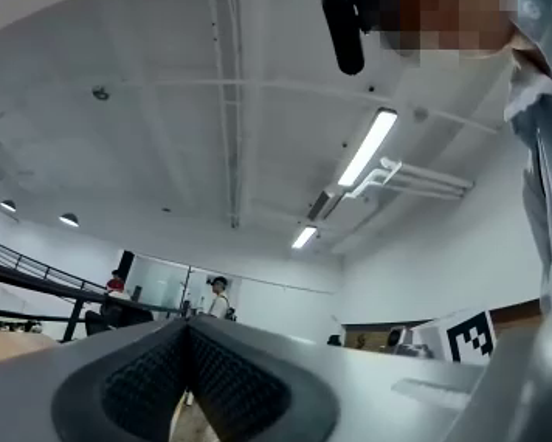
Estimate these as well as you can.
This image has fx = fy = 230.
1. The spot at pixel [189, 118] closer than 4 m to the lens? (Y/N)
Y
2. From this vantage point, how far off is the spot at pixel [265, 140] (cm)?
322.6 cm
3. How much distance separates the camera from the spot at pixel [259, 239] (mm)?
5952 mm
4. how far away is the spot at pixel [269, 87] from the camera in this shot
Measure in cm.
244.9 cm
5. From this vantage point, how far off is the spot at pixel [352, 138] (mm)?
3076 mm
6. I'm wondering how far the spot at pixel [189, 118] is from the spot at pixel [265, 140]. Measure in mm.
1106 mm
